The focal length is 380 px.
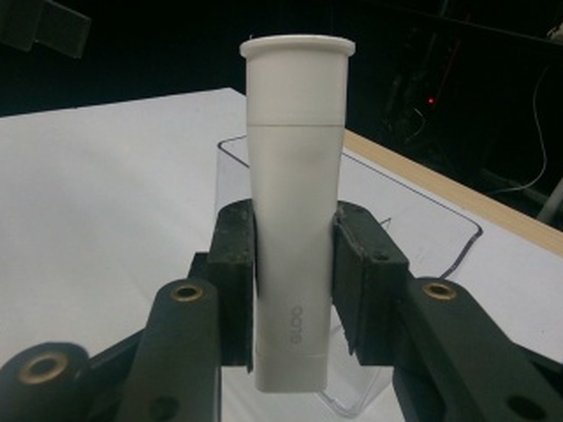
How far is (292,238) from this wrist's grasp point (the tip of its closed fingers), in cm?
2.8

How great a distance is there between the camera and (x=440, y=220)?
189mm

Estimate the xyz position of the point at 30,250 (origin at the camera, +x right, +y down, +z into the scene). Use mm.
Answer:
(-178, 28, 259)

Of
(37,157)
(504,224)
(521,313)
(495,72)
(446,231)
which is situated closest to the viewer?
(446,231)

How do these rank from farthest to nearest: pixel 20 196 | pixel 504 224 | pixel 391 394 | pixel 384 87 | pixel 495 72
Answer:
pixel 384 87
pixel 495 72
pixel 504 224
pixel 20 196
pixel 391 394

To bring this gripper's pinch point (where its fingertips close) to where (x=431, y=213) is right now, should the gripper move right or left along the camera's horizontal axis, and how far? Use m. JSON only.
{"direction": "right", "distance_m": 0.072}

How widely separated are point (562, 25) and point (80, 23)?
1.146 meters

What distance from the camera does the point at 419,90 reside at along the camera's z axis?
5.971 feet

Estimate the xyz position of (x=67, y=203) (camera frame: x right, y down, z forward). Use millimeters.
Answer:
(-180, -7, 310)

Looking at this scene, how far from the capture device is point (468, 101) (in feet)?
5.162

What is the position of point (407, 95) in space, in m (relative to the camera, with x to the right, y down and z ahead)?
(0.581, -0.535, 1.809)

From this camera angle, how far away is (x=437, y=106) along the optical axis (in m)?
1.780

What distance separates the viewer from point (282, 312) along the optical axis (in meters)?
0.093

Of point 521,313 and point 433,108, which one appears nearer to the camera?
point 521,313

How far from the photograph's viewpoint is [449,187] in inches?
18.91

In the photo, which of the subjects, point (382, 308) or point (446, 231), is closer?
point (382, 308)

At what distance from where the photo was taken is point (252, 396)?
0.653 ft

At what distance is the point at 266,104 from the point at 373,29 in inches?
65.74

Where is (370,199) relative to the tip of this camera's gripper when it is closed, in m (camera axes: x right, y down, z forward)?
(0.047, -0.013, 0.102)

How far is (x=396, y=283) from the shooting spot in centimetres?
7.3

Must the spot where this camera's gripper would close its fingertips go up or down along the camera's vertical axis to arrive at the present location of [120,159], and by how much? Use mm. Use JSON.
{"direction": "up", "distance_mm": 60}

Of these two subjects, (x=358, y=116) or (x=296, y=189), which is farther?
(x=358, y=116)

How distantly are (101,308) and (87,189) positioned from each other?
143 mm

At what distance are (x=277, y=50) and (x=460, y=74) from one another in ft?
5.936

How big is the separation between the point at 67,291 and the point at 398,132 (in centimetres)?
183.7

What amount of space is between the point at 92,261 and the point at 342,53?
24.5 cm

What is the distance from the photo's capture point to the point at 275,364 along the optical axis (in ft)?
0.324
